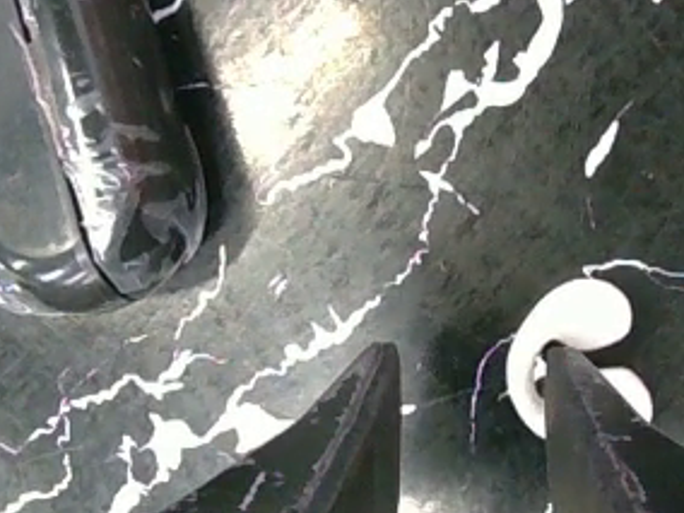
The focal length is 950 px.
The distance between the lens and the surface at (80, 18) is 15 centimeters.
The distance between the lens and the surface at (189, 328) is 18 centimeters.
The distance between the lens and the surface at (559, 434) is 12 centimeters.
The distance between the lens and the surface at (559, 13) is 15 centimeters.
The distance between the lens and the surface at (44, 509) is 19 centimeters.
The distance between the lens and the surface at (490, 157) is 16 centimeters.
